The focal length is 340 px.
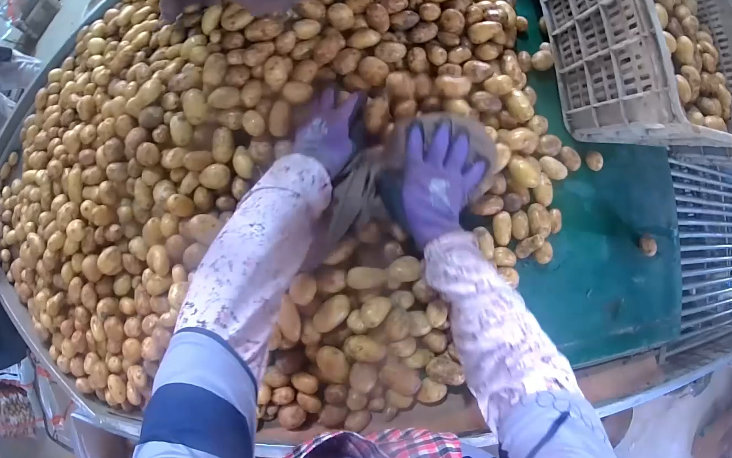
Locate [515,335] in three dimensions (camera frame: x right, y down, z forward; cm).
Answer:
(15.2, 10.8, 31.0)

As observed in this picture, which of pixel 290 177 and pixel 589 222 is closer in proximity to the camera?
pixel 290 177

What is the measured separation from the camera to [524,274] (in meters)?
0.521

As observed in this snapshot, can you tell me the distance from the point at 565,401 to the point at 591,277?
0.384m

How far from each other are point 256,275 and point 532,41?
67.0 cm

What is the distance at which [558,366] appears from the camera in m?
0.276

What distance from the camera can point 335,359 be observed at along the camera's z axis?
445 millimetres

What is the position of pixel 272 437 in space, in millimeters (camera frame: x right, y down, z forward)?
(-153, 315, 435)

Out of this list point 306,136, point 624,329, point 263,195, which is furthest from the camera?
point 624,329

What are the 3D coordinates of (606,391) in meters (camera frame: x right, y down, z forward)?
(0.434, 0.289, 0.447)

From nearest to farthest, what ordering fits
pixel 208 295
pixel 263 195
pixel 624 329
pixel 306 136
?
pixel 208 295 → pixel 263 195 → pixel 306 136 → pixel 624 329

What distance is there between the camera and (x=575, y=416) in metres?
0.211

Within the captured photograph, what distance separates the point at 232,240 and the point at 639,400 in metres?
0.695

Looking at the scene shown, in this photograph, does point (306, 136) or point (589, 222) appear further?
point (589, 222)

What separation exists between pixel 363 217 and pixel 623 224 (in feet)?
1.712

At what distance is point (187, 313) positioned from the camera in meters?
0.240

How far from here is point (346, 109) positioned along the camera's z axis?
0.430 metres

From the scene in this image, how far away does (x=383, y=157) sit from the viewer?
1.485 ft

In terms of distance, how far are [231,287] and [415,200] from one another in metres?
0.249

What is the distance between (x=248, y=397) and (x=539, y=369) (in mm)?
261

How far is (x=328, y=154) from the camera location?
394 mm

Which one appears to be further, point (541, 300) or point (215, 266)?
point (541, 300)

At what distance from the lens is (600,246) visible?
1.718 ft
